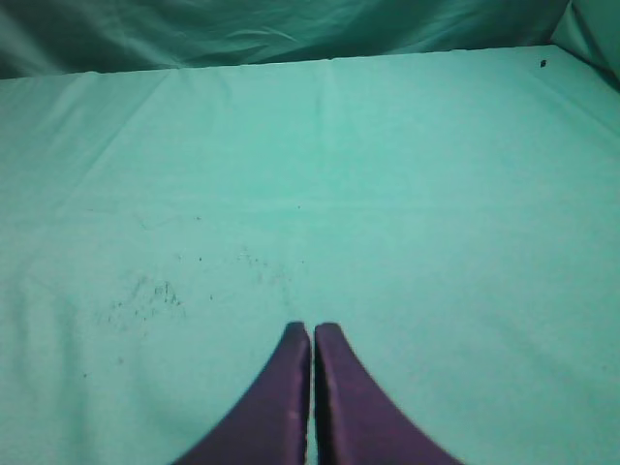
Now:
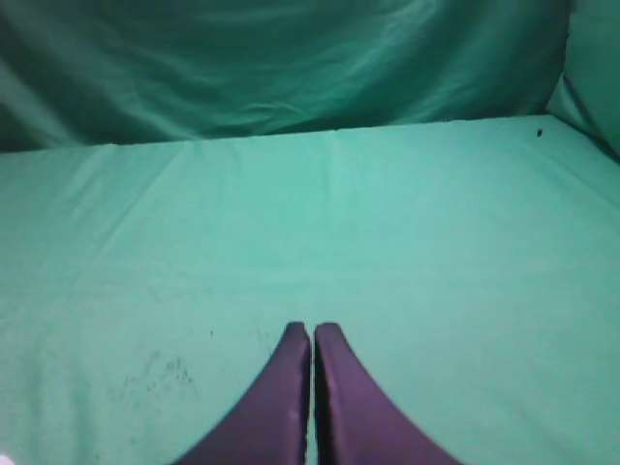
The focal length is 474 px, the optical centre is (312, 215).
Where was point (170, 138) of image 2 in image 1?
[155, 65]
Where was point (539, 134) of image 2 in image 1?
[542, 64]
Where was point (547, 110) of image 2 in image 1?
[552, 41]
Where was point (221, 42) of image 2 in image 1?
out of view
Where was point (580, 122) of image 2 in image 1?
[586, 53]
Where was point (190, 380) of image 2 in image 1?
[178, 303]
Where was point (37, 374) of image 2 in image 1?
[21, 298]
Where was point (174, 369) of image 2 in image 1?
[163, 293]
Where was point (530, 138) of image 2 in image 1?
[533, 68]
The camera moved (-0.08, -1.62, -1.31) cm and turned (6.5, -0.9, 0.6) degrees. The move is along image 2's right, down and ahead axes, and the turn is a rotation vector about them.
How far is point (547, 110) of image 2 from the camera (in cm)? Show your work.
In image 1: (552, 41)
Lens distortion: small
Without the rotation = (552, 41) rotated by (-6.5, 0.9, -0.6) degrees = (551, 96)
Parallax in y = 96 - 110 = -14 px
Pixels from centre = 96 - 215 = -119 px
Depth = (focal length × move down - pixels from centre × move ahead) / parallax = (474 × (-1.62) - (-119) × (-1.31)) / (-14) = (-767.88 - 155.89) / (-14) = -923.77 / (-14) = 66.0 cm
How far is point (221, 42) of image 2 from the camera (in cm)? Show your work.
In image 1: out of view, so can't triangulate
Depth ≈ 69.4 cm
